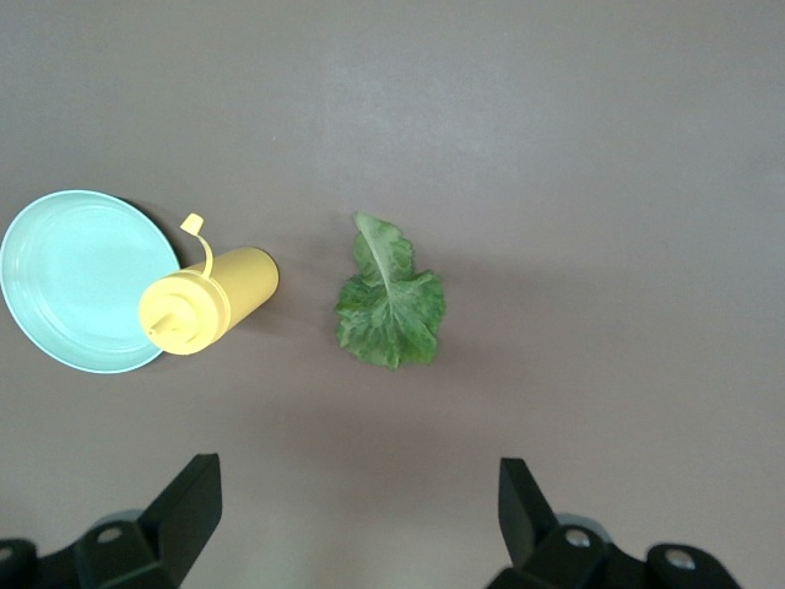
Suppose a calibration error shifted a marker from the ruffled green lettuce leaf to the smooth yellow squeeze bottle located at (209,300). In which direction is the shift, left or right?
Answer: left
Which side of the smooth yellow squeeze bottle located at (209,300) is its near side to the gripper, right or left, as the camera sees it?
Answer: right
